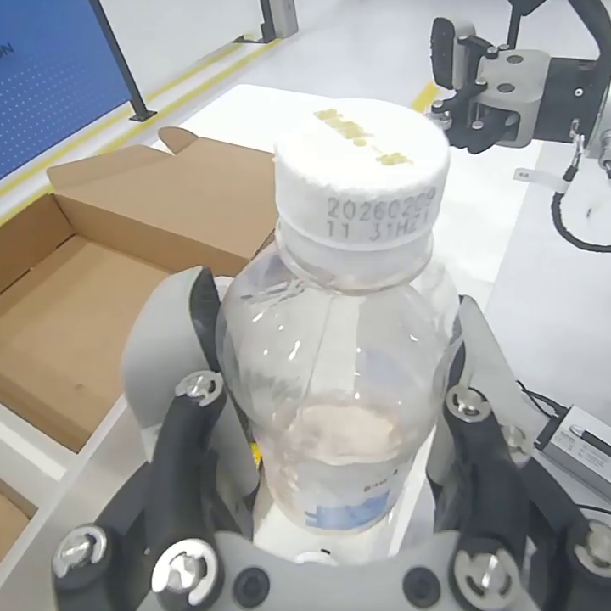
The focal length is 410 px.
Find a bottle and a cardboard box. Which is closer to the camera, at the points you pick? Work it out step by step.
Bottle: pixel (334, 330), depth ≈ 9.3 cm
Cardboard box: pixel (36, 309), depth ≈ 45.8 cm
Compare the depths: 9.3 < 45.8
Closer: bottle
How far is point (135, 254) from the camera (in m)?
0.501
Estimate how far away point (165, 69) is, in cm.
268.1
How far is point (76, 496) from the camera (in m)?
0.250
